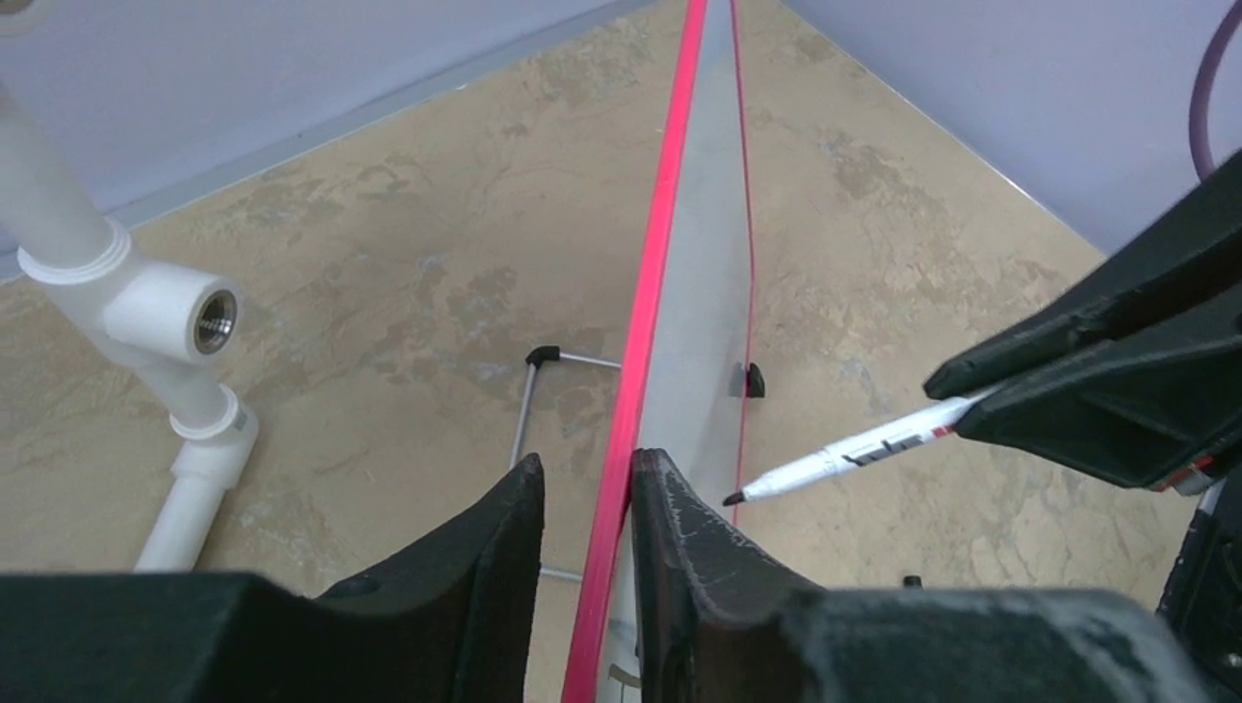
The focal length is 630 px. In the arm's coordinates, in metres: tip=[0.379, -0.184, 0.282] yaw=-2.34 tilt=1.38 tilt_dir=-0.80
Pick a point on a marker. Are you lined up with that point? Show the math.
Marker: pixel (924, 425)
Going straight down, the gripper lands at: (596, 460)
Offset right in the picture ≈ 0.104 m
Offset up in the picture ≈ 0.025 m
Picture right, in the arm's axes = (cos(yaw), sin(yaw)) = (cos(-2.34), sin(-2.34)) = (-0.696, -0.718)
Picture up, in the arm's axes = (-sin(yaw), cos(yaw)) = (0.718, -0.696)
Move = offset right × picture right + offset up × picture up = 0.104 × (-0.696, -0.718) + 0.025 × (0.718, -0.696) = (-0.054, -0.092) m
New position = tip + move = (0.379, -0.184) + (-0.054, -0.092) = (0.325, -0.276) m
Length of the move = √((-0.054)² + (-0.092)²) = 0.107 m
Lined up (within 0.02 m)? 0.107 ≥ 0.02, so no
